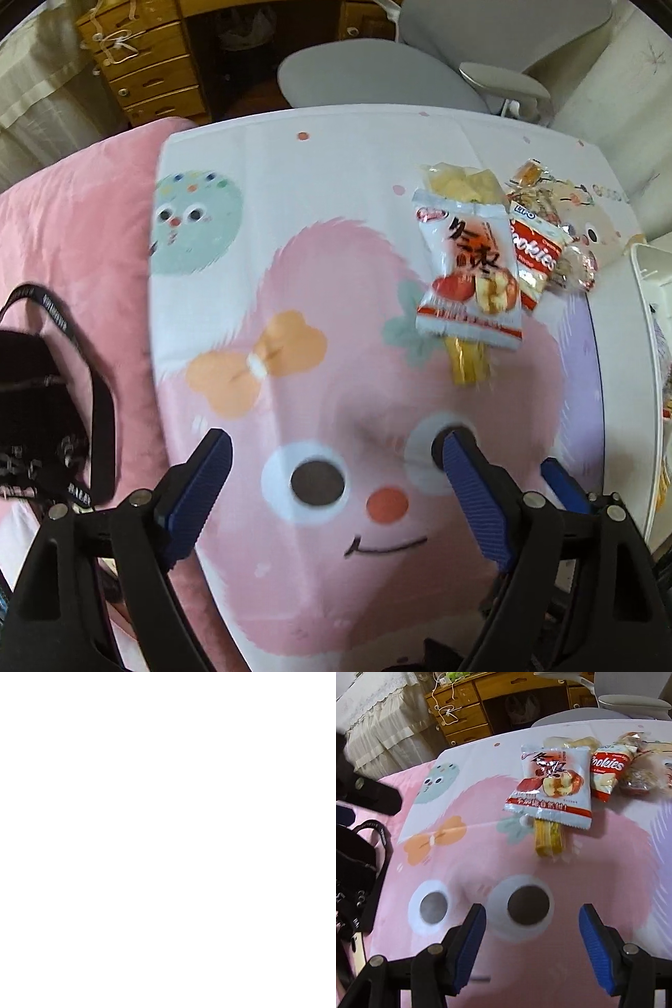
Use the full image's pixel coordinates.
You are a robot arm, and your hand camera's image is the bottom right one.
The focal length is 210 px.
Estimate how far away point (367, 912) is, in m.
0.355
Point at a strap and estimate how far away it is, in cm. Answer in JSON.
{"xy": [383, 838], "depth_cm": 51.8}
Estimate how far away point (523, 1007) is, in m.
0.147
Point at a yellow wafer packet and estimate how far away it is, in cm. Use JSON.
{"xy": [549, 838], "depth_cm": 21.1}
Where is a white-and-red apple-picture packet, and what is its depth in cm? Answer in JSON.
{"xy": [551, 786], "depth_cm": 21.5}
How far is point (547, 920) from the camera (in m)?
0.185
